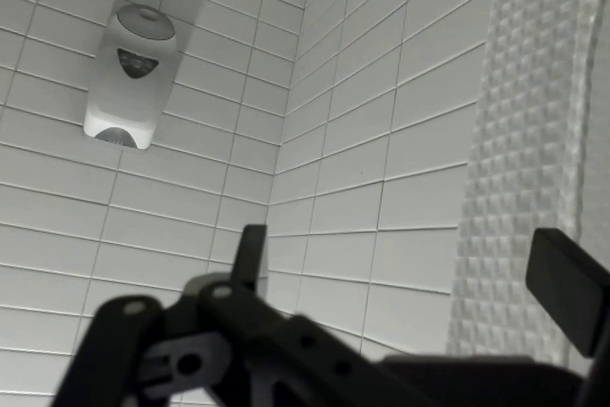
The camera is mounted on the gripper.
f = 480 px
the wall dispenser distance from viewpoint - 913 mm
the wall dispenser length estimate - 279 mm
